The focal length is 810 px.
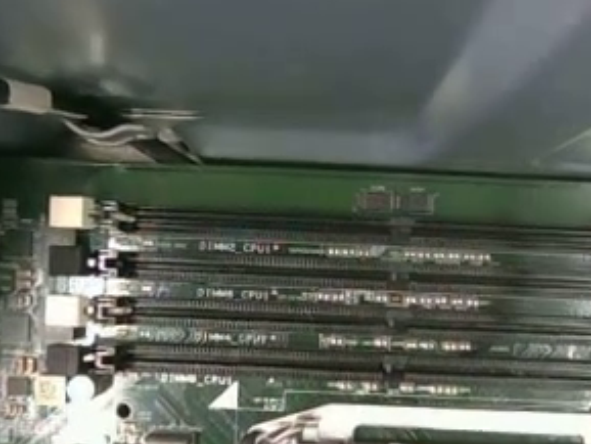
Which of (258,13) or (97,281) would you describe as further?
(97,281)

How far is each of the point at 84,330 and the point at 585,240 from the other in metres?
0.113

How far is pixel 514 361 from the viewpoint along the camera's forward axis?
0.600 ft

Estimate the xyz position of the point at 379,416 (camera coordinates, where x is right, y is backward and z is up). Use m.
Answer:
(0.019, -0.182, -0.045)

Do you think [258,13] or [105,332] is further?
[105,332]

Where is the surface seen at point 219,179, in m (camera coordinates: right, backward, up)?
(-0.017, -0.187, 0.009)

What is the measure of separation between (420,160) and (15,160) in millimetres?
92

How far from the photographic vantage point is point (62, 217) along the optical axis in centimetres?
17.0

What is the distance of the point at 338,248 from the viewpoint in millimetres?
185

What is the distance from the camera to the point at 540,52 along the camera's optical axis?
10.2cm

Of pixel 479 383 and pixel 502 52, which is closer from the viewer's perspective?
pixel 502 52

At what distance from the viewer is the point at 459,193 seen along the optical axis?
186 millimetres

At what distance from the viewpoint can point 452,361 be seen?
183 millimetres

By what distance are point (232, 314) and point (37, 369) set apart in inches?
1.85

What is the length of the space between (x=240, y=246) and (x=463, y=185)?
5.3cm

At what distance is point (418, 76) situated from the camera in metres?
0.117

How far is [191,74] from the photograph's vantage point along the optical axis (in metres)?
0.128

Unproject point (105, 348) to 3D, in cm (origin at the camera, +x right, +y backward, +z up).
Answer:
(-4.1, -17.4, -2.7)

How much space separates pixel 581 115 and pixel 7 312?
13.1cm

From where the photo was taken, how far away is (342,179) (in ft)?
0.613
